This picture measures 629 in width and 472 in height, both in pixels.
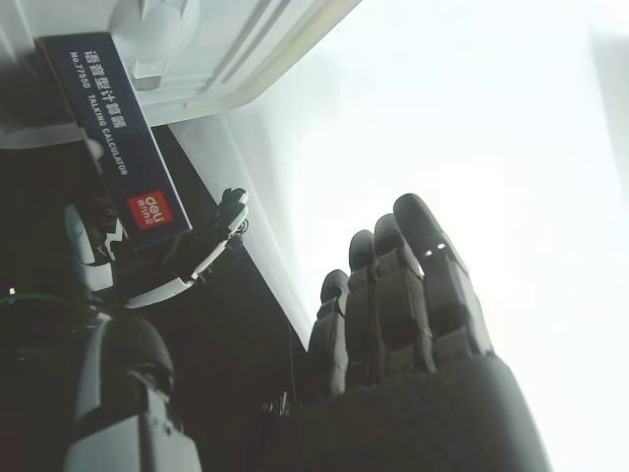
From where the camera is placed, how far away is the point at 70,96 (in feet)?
0.59

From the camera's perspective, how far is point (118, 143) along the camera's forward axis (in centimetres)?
19.3

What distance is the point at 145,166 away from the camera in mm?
202

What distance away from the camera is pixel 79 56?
179 mm

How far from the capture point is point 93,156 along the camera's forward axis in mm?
188

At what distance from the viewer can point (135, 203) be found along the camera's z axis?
200mm

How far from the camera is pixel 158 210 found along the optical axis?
0.21 meters

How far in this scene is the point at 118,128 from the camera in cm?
19.3
